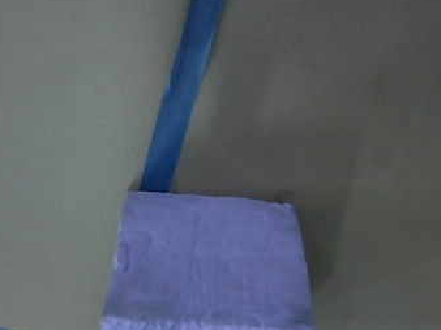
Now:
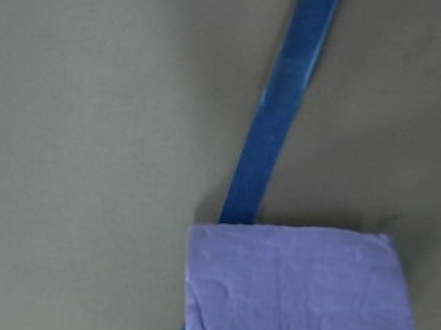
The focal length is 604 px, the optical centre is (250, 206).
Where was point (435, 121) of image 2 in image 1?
[313, 107]
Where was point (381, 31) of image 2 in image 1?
[260, 29]
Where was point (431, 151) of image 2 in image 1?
[312, 134]
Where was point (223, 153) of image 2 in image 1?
[138, 131]
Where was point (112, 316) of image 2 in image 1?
[49, 283]
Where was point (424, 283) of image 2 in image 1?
[321, 257]
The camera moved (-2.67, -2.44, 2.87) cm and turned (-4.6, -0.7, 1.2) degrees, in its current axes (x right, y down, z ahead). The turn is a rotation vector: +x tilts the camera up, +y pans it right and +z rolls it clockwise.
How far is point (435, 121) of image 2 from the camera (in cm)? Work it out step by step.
Same point in image 1: (313, 107)
Lens distortion: small
With the camera's turn undone = (313, 107) rotated by (4.6, 0.7, -1.2) degrees = (319, 55)
Parallax in x = 319 - 435 = -116 px
Pixels from centre = 319 - 250 = 69 px
Depth = (focal length * move right - pixels from centre * move ahead) / parallax = (604 * (-2.67) - 69 * 2.87) / (-116) = (-1612.68 - 198.03) / (-116) = -1810.71 / (-116) = 15.6 cm
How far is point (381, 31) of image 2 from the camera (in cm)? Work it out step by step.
Same point in image 1: (260, 29)
Lens distortion: small
With the camera's turn undone = (260, 29) rotated by (4.6, 0.7, -1.2) degrees = (263, -25)
Parallax in x = 263 - 381 = -118 px
Pixels from centre = 263 - 250 = 13 px
Depth = (focal length * move right - pixels from centre * move ahead) / parallax = (604 * (-2.67) - 13 * 2.87) / (-118) = (-1612.68 - 37.31) / (-118) = -1649.99 / (-118) = 14.0 cm
